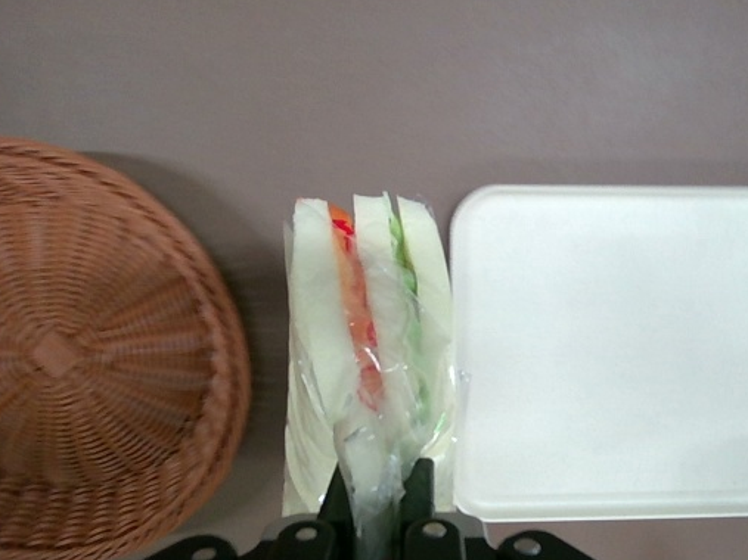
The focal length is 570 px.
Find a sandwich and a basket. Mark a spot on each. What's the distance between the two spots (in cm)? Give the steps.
Sandwich: at (363, 351), depth ≈ 15.6 cm
Basket: at (90, 357), depth ≈ 40.8 cm
Difference in the image plane ≈ 23.8 cm
Depth difference = 40.8 - 15.6 = 25.2 cm
Distance = √(difference in the image plane² + depth difference²) = √(23.8² + 25.2²) = 34.7 cm
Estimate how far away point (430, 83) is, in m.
0.393
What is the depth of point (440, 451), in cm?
15.9
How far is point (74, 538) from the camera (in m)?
0.404
